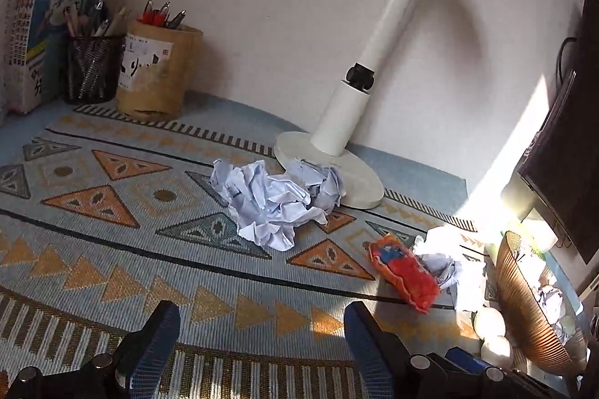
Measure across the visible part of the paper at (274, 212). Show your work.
Actual span: about 5.5 cm
Opposite edges: (273, 249), (277, 174)
Span in pixels = sqrt((277 - 273)^2 + (249 - 174)^2) = 75 px
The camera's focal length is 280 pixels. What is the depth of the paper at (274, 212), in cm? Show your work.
Depth = focal length * actual span / span in pixels = 280 * 5.5 / 75 = 20.5 cm
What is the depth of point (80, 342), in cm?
11.7
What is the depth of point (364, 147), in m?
0.437
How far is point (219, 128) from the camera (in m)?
0.347
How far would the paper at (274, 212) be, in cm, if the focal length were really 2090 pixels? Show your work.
Depth = focal length * actual span / span in pixels = 2090 * 5.5 / 75 = 153.3 cm
